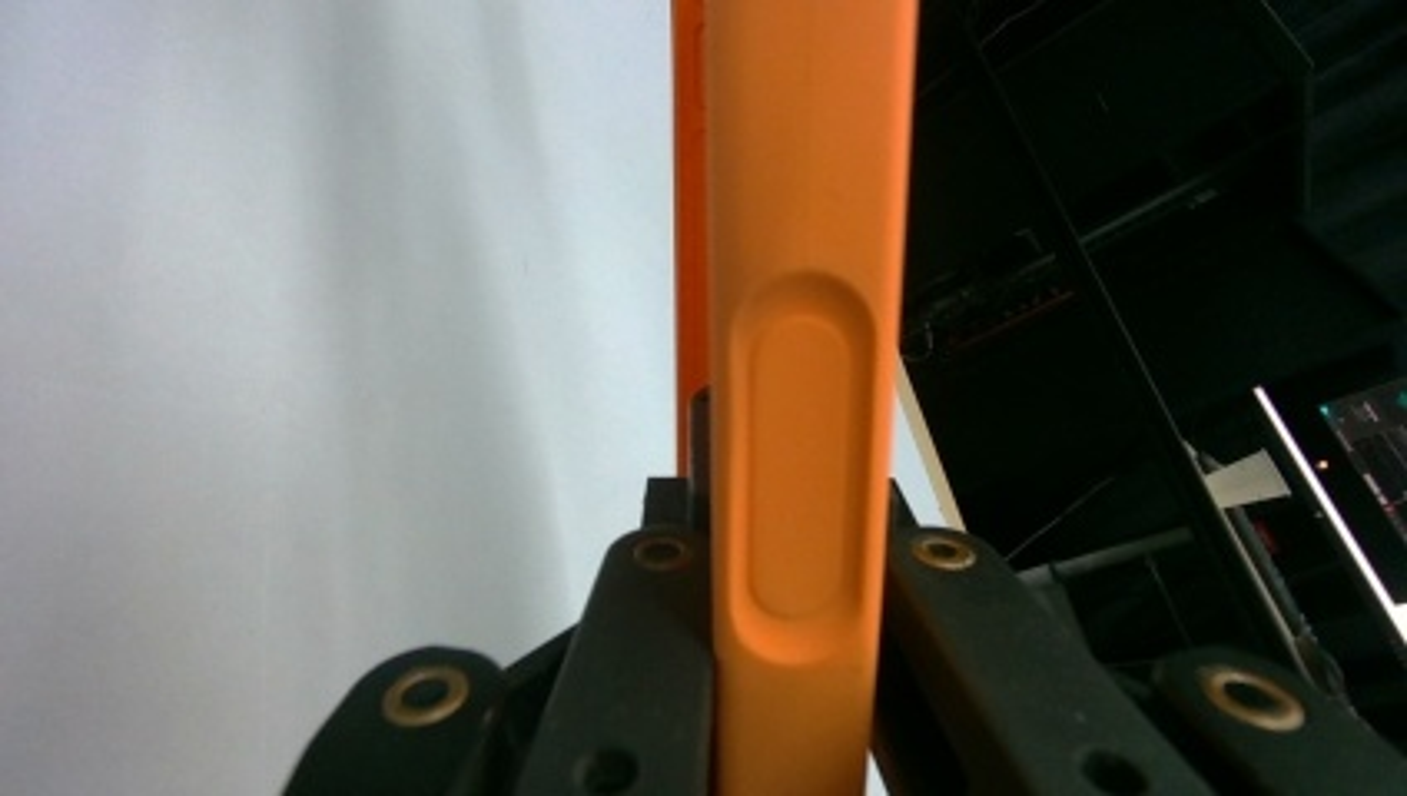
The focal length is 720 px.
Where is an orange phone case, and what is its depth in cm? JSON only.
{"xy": [808, 61], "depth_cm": 4.3}
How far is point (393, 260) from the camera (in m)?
0.197
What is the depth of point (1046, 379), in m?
1.807
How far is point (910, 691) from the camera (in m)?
0.064
